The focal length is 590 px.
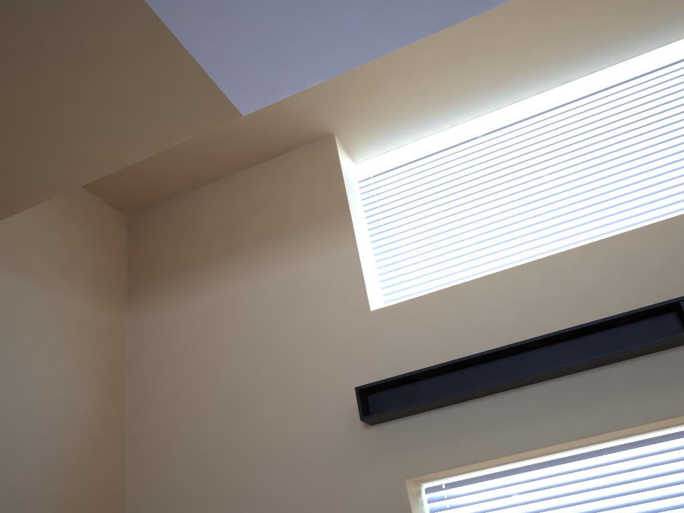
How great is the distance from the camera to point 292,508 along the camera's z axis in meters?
3.83

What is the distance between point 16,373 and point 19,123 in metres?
1.77

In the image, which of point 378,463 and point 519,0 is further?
point 519,0

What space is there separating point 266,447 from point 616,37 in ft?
13.0

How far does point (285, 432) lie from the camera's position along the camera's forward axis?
4.05 m

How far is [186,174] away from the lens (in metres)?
5.04

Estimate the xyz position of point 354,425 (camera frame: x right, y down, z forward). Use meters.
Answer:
(0.08, 1.00, 3.88)

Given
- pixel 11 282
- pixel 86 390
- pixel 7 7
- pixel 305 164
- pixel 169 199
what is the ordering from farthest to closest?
pixel 169 199 → pixel 305 164 → pixel 86 390 → pixel 11 282 → pixel 7 7

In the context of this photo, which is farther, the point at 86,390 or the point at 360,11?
the point at 86,390

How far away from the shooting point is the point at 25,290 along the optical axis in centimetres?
405

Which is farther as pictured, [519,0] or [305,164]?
[305,164]

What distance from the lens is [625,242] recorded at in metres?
3.68

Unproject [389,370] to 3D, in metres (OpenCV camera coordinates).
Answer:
(0.31, 0.65, 3.94)

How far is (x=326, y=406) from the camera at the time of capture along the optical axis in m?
4.01

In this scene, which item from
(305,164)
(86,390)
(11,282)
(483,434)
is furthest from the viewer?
(305,164)

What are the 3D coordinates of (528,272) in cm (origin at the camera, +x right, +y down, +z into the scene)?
(121, 0, 384)

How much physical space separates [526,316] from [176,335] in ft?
8.79

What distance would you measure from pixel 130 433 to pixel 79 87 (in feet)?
9.26

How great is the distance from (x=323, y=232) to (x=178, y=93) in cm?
197

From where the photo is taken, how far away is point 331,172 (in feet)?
15.6

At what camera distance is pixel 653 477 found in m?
3.45

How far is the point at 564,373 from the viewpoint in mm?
3452

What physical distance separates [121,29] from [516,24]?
288cm
